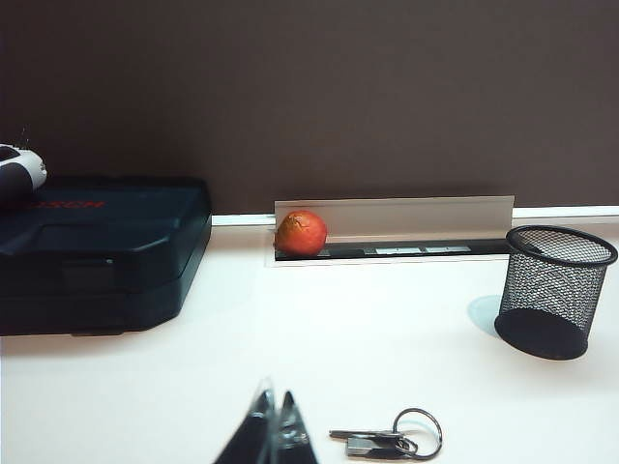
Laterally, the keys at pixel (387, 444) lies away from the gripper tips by fifty-six millimetres to the right.
